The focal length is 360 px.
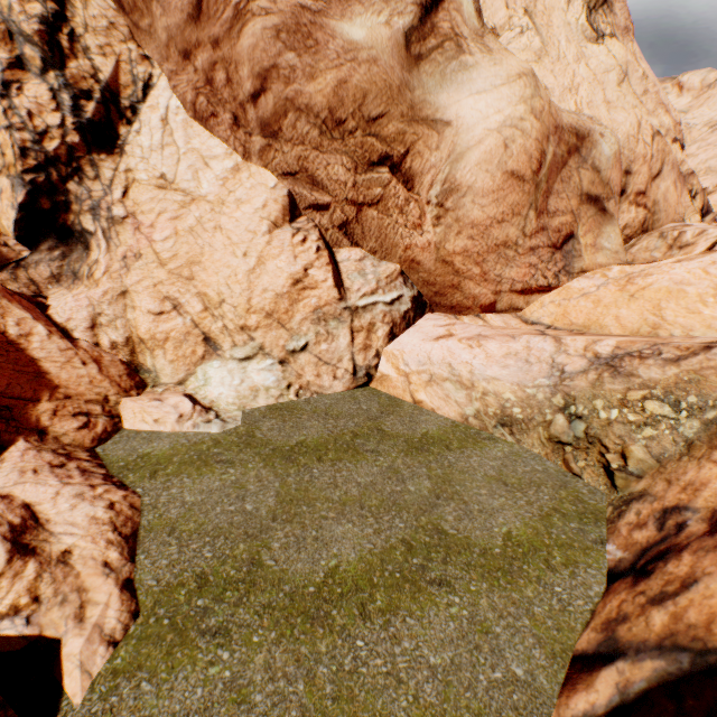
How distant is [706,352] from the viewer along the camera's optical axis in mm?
6125

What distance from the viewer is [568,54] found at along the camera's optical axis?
1387cm

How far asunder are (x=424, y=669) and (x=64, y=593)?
4.33 meters

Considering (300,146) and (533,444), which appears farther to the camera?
(300,146)

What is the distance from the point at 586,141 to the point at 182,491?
49.7 ft

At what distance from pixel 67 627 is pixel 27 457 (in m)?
3.18

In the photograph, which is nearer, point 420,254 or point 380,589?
point 380,589

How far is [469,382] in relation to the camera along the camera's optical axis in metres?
9.20

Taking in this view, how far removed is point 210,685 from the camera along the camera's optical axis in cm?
378

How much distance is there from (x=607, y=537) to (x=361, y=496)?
4.23 metres

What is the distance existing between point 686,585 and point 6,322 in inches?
482

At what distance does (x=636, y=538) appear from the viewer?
18.1 feet

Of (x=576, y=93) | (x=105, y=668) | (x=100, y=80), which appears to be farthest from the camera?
(x=576, y=93)

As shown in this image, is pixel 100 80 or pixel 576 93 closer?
pixel 100 80

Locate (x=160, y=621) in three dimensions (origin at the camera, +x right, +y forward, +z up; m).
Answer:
(-2.34, 4.25, -3.11)

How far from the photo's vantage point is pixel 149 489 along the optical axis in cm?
609

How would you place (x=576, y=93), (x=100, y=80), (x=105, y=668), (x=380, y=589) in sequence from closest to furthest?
(x=105, y=668) < (x=380, y=589) < (x=100, y=80) < (x=576, y=93)

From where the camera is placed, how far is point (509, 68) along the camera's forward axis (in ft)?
33.7

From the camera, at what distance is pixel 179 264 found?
32.9 ft

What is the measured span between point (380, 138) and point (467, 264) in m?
4.60

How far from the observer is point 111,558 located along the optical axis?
4.72m

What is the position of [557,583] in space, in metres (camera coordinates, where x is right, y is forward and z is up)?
(2.93, 5.28, -3.31)

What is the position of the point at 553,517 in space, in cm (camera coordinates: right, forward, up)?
(350, 641, -284)
